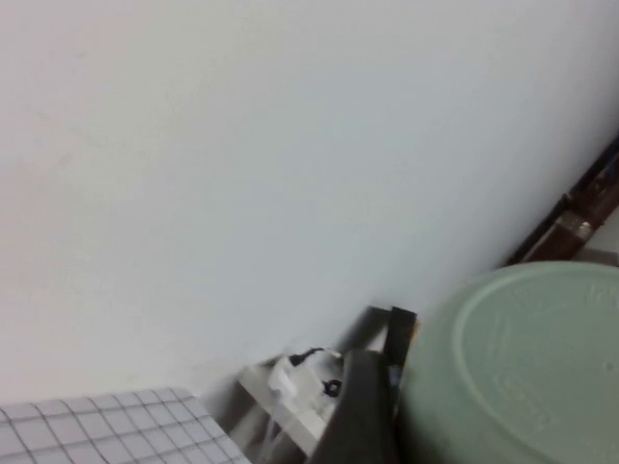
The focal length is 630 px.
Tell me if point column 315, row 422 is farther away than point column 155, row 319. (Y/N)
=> Y
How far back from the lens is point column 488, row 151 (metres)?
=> 1.52 metres
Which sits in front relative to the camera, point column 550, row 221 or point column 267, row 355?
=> point column 267, row 355
